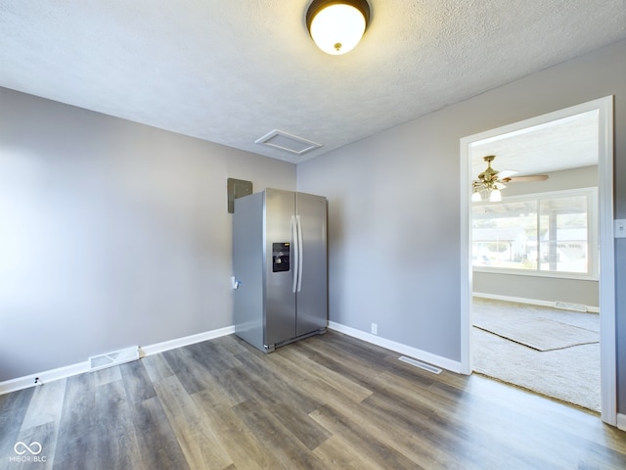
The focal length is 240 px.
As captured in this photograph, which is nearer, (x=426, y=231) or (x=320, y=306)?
(x=426, y=231)

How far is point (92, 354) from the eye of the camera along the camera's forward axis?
2451 millimetres

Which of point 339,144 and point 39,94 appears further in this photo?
point 339,144

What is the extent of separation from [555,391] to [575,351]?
3.98ft

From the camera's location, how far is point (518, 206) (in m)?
5.15

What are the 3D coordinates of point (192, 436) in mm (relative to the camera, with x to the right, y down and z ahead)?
(-809, 1346, 1615)

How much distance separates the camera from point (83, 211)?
243 centimetres

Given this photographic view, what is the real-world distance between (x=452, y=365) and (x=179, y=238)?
3.36 metres

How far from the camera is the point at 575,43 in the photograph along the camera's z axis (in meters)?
1.66

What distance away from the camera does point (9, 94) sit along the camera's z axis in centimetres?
212

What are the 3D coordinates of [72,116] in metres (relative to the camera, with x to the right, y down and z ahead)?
(-2.39, -1.18, 2.40)

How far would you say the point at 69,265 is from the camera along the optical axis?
2.35 meters

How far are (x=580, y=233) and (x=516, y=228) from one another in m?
0.93

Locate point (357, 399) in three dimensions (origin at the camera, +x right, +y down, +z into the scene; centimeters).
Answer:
(37, 135, 198)

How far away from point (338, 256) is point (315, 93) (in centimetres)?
209

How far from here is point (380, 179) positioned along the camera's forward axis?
120 inches

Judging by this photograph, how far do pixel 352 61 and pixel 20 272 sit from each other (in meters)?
3.35

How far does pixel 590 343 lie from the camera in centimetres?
298

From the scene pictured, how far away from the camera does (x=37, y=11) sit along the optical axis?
4.60 feet

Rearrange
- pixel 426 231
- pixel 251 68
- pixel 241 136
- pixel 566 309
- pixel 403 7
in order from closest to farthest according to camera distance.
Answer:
pixel 403 7, pixel 251 68, pixel 426 231, pixel 241 136, pixel 566 309

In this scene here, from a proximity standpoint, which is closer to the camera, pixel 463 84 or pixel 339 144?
pixel 463 84

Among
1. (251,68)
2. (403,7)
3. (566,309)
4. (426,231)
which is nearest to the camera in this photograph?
(403,7)

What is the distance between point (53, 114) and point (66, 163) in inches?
18.2
